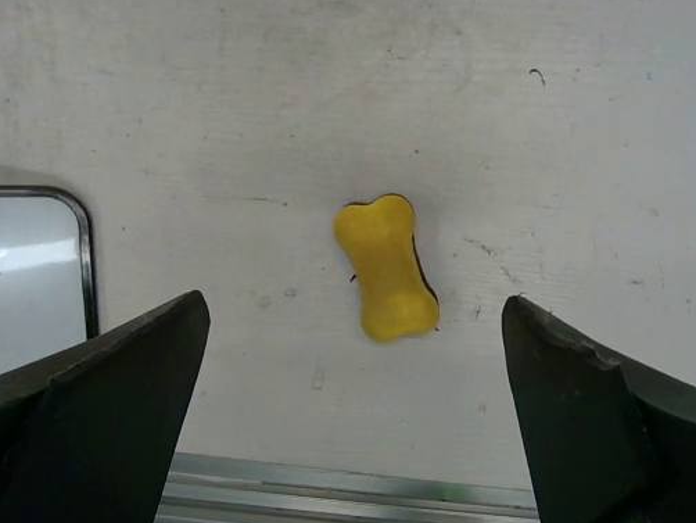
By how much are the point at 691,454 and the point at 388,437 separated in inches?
10.26

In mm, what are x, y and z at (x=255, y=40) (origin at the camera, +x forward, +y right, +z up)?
(264, -45, 108)

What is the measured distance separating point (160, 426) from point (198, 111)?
191 mm

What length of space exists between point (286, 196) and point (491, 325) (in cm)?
12.8

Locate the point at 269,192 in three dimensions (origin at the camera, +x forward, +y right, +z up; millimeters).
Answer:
(283, -40, 36)

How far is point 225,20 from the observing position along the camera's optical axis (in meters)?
0.26

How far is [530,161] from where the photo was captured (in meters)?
0.26

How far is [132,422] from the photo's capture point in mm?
110

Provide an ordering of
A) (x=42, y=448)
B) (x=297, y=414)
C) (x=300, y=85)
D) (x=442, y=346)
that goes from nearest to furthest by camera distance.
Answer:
1. (x=42, y=448)
2. (x=300, y=85)
3. (x=442, y=346)
4. (x=297, y=414)

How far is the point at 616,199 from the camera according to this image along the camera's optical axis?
263 millimetres

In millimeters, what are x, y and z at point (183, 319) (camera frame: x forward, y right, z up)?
(139, -41, -15)

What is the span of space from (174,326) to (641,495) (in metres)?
0.10

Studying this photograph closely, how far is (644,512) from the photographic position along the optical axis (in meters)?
0.07

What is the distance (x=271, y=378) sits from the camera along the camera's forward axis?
31.0 centimetres

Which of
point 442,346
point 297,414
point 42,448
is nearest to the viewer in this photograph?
point 42,448

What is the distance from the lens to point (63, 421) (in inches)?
3.38

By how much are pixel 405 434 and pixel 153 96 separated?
0.745 feet

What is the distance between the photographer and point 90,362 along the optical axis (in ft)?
0.32

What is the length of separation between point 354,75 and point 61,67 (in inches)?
5.88

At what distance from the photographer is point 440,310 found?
0.29 m

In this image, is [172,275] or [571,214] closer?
[571,214]

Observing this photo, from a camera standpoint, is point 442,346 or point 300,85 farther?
point 442,346

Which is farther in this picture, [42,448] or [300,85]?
[300,85]
